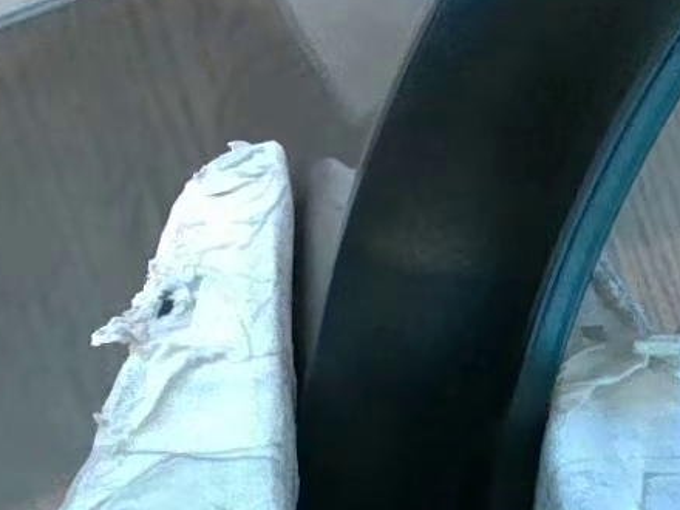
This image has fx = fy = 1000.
please estimate depth for the spot at (132, 139)
[inches] Answer in a sentence.
The camera is 20.4 inches from the spot at (132, 139).
So how far away from us is the spot at (118, 210) in this picture? [inches] Answer in a sentence.
It's about 20.6 inches away.
Is the separation between the spot at (11, 209) and the camera under 10 inches? Return a boolean.
False
What's the camera's distance to the spot at (33, 478)? [inches] Tell me briefly.
Depth: 21.1 inches.
Find the distance between the spot at (19, 220) and the camera. [inches] Tell me briefly.
20.3 inches from the camera.
